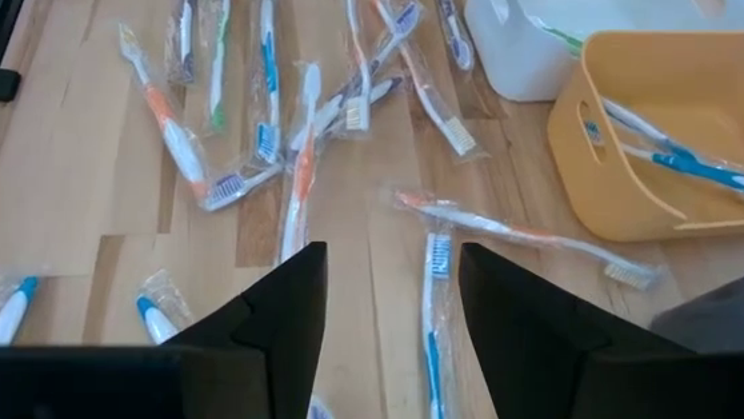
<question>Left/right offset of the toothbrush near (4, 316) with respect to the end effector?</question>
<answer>left: 21.3 centimeters</answer>
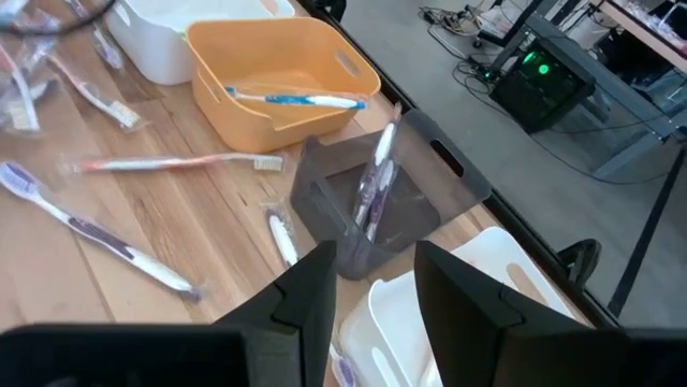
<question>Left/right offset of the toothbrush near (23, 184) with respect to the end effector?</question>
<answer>left: 27.1 centimeters</answer>
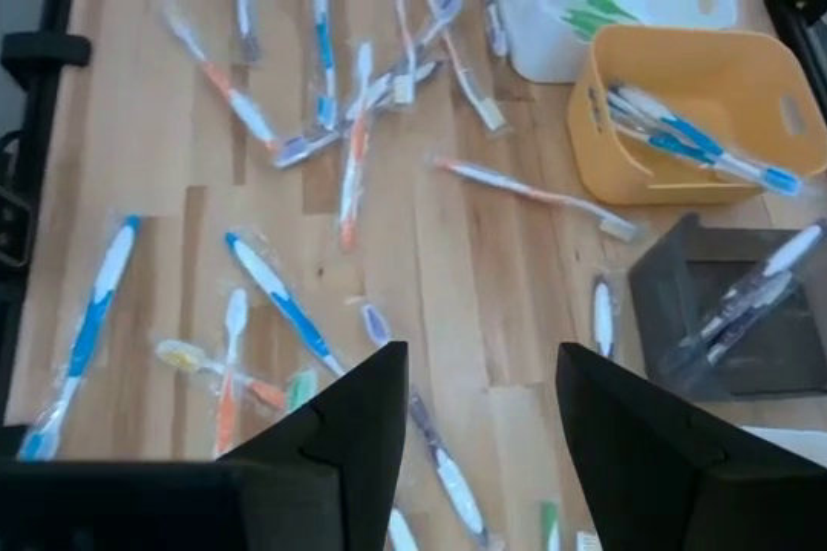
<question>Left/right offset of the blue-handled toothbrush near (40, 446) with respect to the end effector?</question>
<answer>left: 25.2 centimeters</answer>
